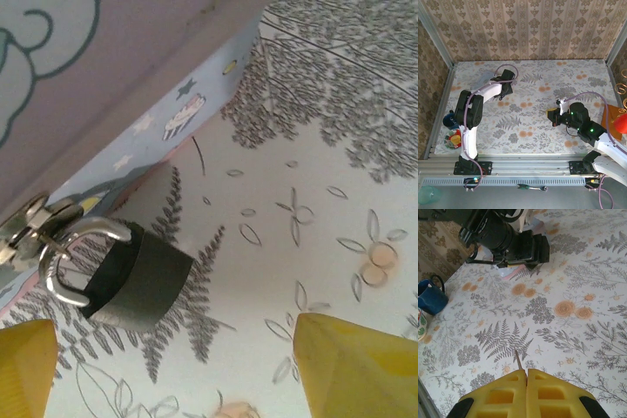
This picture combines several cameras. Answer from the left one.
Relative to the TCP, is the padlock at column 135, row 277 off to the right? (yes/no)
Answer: no
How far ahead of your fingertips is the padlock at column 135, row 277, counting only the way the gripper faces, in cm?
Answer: 0.9 centimetres
